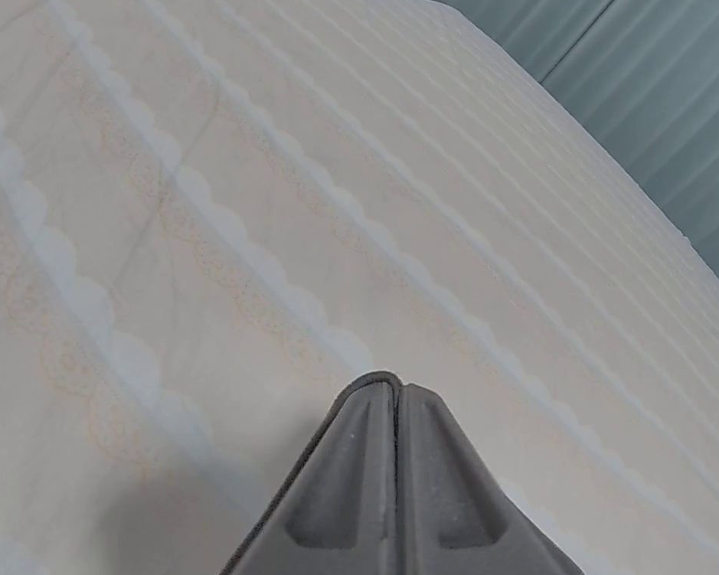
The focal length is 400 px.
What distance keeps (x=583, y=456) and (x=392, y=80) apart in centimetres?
38.5

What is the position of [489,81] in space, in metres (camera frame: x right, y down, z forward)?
(0.228, -0.355, 0.605)

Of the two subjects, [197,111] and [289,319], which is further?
[197,111]

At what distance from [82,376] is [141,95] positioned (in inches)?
6.39

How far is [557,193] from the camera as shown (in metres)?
0.455

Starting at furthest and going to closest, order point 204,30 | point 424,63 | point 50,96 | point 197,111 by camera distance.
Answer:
point 424,63 > point 204,30 > point 197,111 > point 50,96

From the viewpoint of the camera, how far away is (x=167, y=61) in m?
0.224

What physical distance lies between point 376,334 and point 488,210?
7.42 inches

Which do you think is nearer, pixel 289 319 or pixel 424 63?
pixel 289 319

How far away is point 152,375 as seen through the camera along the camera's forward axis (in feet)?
0.468

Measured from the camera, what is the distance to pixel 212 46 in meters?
0.257

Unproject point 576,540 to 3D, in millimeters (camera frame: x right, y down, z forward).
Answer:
(115, 148, 192)

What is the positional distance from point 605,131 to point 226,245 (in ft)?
4.296

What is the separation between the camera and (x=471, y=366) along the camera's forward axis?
0.226 metres

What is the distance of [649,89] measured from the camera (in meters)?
0.915

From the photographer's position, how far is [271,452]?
0.496 ft

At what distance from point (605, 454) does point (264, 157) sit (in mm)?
297

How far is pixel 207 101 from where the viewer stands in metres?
0.226

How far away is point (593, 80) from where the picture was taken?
996 mm

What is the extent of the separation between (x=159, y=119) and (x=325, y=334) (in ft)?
0.495

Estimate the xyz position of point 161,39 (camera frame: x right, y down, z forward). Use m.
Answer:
(-0.147, -0.168, 0.231)

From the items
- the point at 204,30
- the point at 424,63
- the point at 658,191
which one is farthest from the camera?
the point at 658,191

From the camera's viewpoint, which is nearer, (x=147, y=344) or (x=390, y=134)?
(x=147, y=344)
